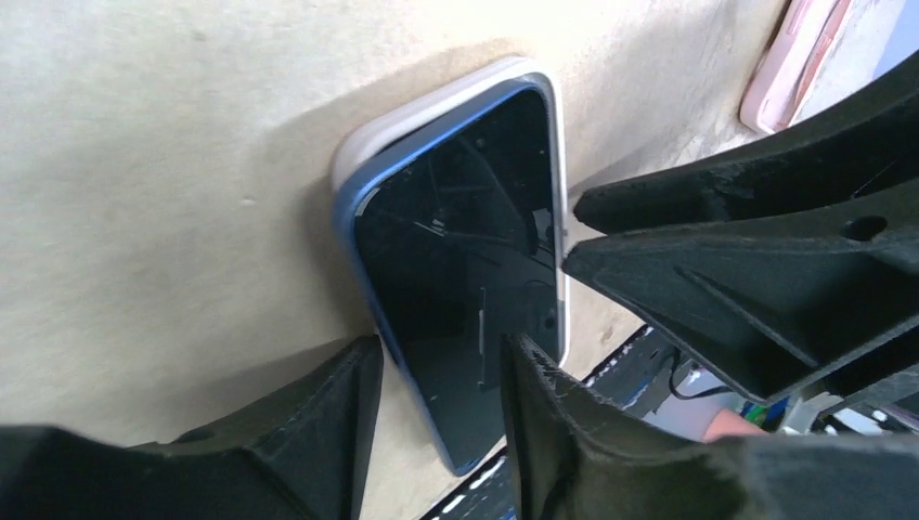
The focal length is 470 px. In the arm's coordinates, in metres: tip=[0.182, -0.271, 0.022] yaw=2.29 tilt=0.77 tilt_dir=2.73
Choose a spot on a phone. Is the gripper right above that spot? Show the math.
Phone: pixel (451, 203)
Spot straight below the gripper: (442, 343)
Error right in the picture ≈ 0.001 m
Error up in the picture ≈ 0.048 m
Picture right, in the arm's axes = (cos(yaw), sin(yaw)) = (cos(2.29), sin(2.29)) = (-0.659, 0.752)
Picture up, in the arm's axes = (-sin(yaw), cos(yaw)) = (-0.752, -0.659)
Move = error right × picture right + error up × picture up = 0.001 × (-0.659, 0.752) + 0.048 × (-0.752, -0.659) = (-0.037, -0.031) m
New position = tip + move = (0.182, -0.271) + (-0.037, -0.031) = (0.145, -0.302) m
Length of the move = √((-0.037)² + (-0.031)²) = 0.048 m
Lined up (within 0.02 m)? 0.048 ≥ 0.02, so no
